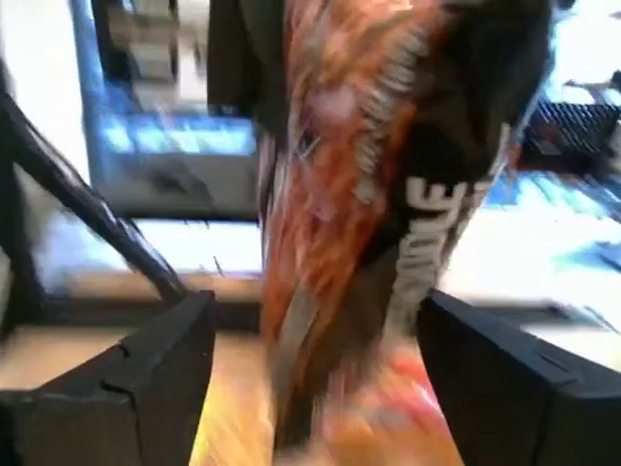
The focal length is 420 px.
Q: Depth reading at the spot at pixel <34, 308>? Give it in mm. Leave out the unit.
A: 466
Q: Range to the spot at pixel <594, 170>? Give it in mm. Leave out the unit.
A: 2147
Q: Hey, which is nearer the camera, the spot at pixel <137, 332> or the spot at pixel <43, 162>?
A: spot at pixel <137, 332>
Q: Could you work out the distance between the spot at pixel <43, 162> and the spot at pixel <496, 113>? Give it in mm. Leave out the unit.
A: 459
